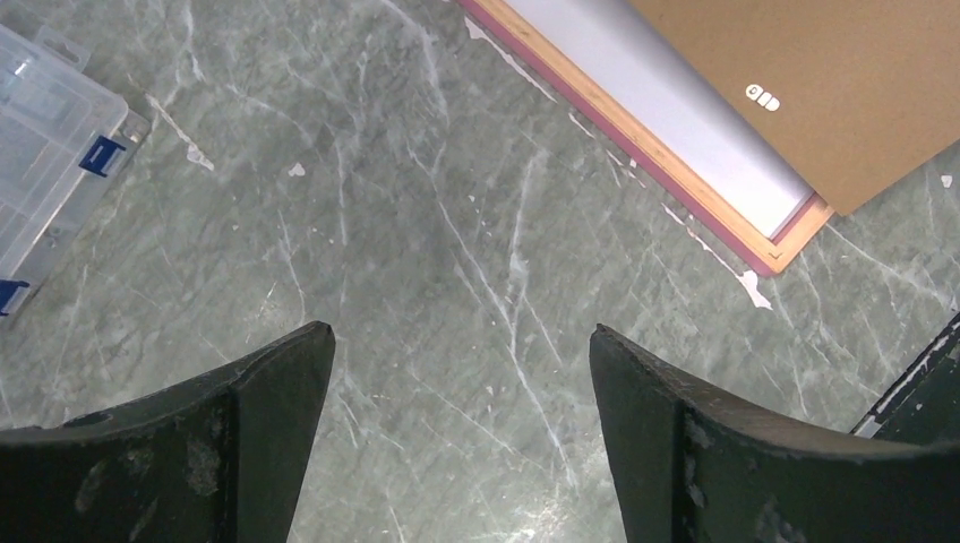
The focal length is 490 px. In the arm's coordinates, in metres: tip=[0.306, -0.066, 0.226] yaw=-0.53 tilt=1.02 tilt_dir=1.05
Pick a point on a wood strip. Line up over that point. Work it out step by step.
Wood strip: pixel (768, 253)
Where the gripper would land: (474, 335)
Offset right in the image ≈ 0.212 m
Offset up in the image ≈ 0.062 m
Image right, in the arm's axes = (cos(yaw), sin(yaw)) = (cos(-0.53), sin(-0.53)) = (0.863, -0.506)
Image up, in the arm's axes = (-sin(yaw), cos(yaw)) = (0.506, 0.863)
Move = offset right × image right + offset up × image up = 0.212 × (0.863, -0.506) + 0.062 × (0.506, 0.863) = (0.214, -0.054) m
Target = tip + move = (0.306, -0.066) + (0.214, -0.054) = (0.520, -0.120) m
Length of the move = √(0.214² + (-0.054)²) = 0.221 m
Lined up to begin with (within 0.02 m)? 0.221 ≥ 0.02, so no
